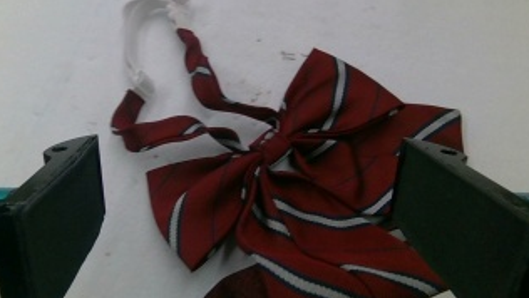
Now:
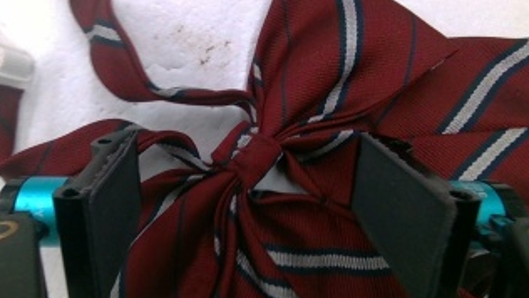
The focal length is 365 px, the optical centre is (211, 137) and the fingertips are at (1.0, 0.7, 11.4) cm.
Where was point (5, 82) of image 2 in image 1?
[139, 93]
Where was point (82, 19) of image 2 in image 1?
[190, 67]
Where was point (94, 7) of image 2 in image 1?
[197, 61]
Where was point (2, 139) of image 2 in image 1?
[128, 121]
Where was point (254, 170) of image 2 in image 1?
[273, 153]
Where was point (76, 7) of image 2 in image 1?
[187, 61]
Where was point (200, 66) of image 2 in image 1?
[251, 102]
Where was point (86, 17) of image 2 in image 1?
[192, 66]
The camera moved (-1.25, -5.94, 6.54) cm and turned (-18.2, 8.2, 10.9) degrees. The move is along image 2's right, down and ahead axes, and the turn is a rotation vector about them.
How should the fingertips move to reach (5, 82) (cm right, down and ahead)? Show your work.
In image 1: (139, 93)
Lens distortion: small
Without the rotation = (139, 93) rotated by (18.2, -8.2, -10.9) degrees = (53, -15)
Disparity in y = -15 - 82 = -97 px
Pixels from centre = -15 - 137 = -152 px
Depth = (focal length * move down - pixels from centre * move ahead) / disparity = (365 * (-5.94) - (-152) * 6.54) / (-97) = (-2168.1 - (-994.08)) / (-97) = -1174.02 / (-97) = 12.1 cm
Right of the camera = (x - centre x) * depth / focal length = (5 - 211) * 12.1 / 365 = -6.8 cm
Down from the camera = (y - centre y) * depth / focal length = (82 - 137) * 12.1 / 365 = -1.8 cm
Offset = (right, down, depth) - fingertips = (-6.8, -1.8, 12.1) - (1.0, 0.7, 11.4) = (-7.8, -2.5, 0.7) cm
Would closing now pinch that exact spot? no
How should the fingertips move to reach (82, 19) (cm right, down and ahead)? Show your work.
In image 1: (190, 67)
Lens distortion: small
Without the rotation = (190, 67) rotated by (18.2, -8.2, -10.9) degrees = (104, -57)
Disparity in y = -57 - 19 = -76 px
Pixels from centre = -57 - 137 = -194 px
Depth = (focal length * move down - pixels from centre * move ahead) / disparity = (365 * (-5.94) - (-194) * 6.54) / (-76) = (-2168.1 - (-1268.76)) / (-76) = -899.34 / (-76) = 11.8 cm
Right of the camera = (x - centre x) * depth / focal length = (82 - 211) * 11.8 / 365 = -4.2 cm
Down from the camera = (y - centre y) * depth / focal length = (19 - 137) * 11.8 / 365 = -3.8 cm
Offset = (right, down, depth) - fingertips = (-4.2, -3.8, 11.8) - (1.0, 0.7, 11.4) = (-5.2, -4.5, 0.4) cm
Would closing now pinch that exact spot? no
